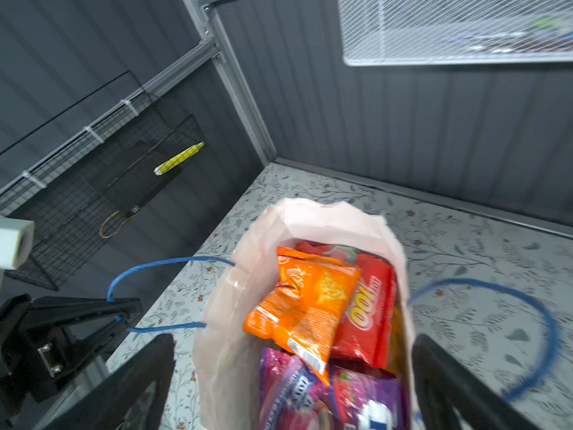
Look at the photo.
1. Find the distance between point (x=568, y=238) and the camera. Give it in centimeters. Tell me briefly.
43.7 cm, roughly.
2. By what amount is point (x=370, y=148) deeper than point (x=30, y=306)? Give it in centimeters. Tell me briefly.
Approximately 41.0 cm.
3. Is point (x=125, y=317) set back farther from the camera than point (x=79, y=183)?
No
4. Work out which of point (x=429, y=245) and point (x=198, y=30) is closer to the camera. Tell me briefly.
Should be point (x=429, y=245).
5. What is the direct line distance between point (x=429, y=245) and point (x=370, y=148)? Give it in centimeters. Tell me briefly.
Approximately 26.2 cm.
